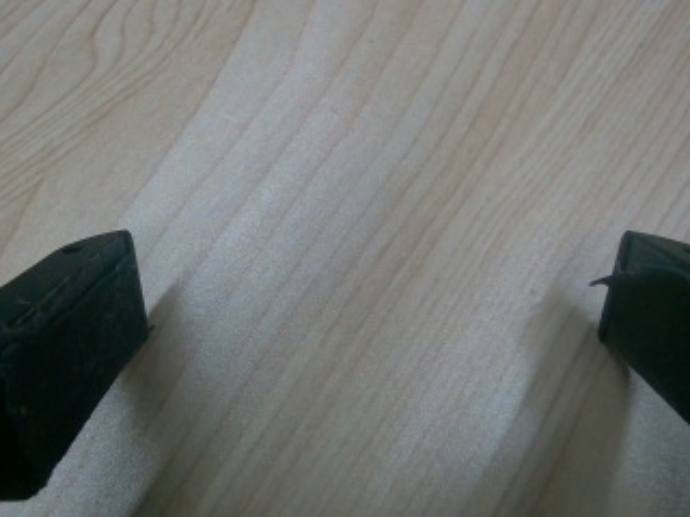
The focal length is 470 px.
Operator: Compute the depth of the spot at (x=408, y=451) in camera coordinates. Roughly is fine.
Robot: 88 millimeters
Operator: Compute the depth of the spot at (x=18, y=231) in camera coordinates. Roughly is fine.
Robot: 103 millimeters
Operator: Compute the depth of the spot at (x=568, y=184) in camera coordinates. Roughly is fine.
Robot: 110 millimeters
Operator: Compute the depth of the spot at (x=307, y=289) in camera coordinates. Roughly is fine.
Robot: 99 millimeters
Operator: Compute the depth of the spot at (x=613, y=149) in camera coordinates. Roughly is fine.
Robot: 114 millimeters
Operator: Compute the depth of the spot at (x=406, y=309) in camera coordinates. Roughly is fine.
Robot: 98 millimeters
